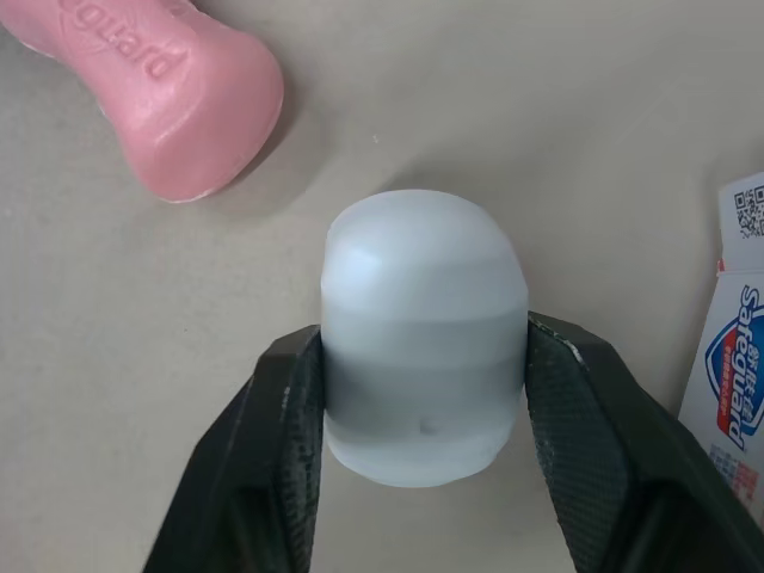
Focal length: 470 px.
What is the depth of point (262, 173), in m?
0.124
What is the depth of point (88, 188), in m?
0.133
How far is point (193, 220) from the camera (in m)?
0.127
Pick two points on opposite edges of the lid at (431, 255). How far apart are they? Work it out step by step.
True span ~ 3.9 cm
Edge pixels: (326, 259), (513, 252)
Apparent span = sqrt((513 - 326)**2 + (259 - 252)**2) = 187 px
